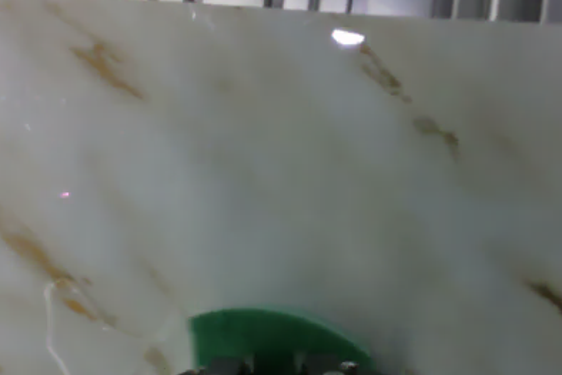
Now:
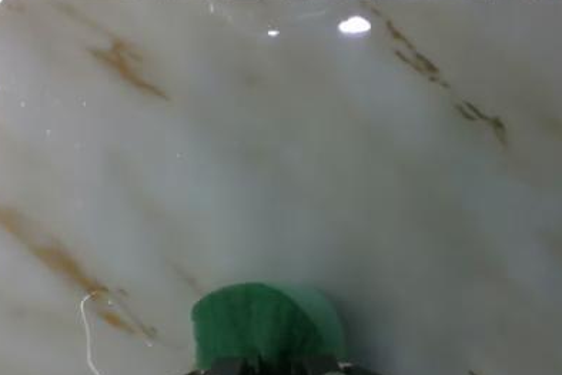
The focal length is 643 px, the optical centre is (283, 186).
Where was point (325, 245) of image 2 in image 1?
[287, 247]
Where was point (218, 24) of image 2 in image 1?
[197, 31]
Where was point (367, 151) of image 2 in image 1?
[331, 159]
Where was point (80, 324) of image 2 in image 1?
[47, 311]
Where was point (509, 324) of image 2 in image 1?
[457, 330]
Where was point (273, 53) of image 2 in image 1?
[247, 62]
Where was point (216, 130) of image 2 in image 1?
[188, 131]
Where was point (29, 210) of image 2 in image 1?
[4, 199]
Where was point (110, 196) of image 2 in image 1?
[83, 189]
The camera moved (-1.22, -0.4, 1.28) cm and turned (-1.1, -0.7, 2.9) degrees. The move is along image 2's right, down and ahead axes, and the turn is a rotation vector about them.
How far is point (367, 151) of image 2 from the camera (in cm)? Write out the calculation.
Same point in image 1: (331, 159)
Lens distortion: small
Without the rotation = (331, 159) rotated by (1.1, 0.7, -2.9) degrees = (337, 144)
Parallax in x = 337 - 367 = -30 px
Pixels from centre = 337 - 283 = 54 px
Depth = (focal length · move right - pixels from centre · move ahead) / parallax = (643 · (-1.22) - 54 · 1.28) / (-30) = (-784.46 - 69.12) / (-30) = -853.58 / (-30) = 28.5 cm
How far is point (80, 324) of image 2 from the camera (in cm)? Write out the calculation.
Same point in image 1: (47, 311)
Lens distortion: small
Without the rotation = (47, 311) rotated by (1.1, 0.7, -2.9) degrees = (63, 309)
Parallax in x = 63 - 80 = -17 px
Pixels from centre = 63 - 283 = -220 px
Depth = (focal length · move right - pixels from centre · move ahead) / parallax = (643 · (-1.22) - (-220) · 1.28) / (-17) = (-784.46 - (-281.6)) / (-17) = -502.86 / (-17) = 29.6 cm
